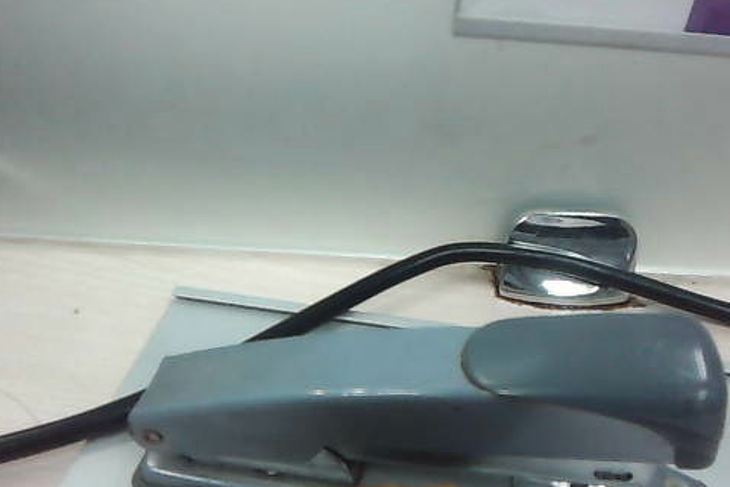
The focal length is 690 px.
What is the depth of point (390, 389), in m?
0.134
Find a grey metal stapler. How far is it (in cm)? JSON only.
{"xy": [559, 419], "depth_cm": 12.7}
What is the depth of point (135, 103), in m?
0.211
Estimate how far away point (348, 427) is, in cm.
13.9
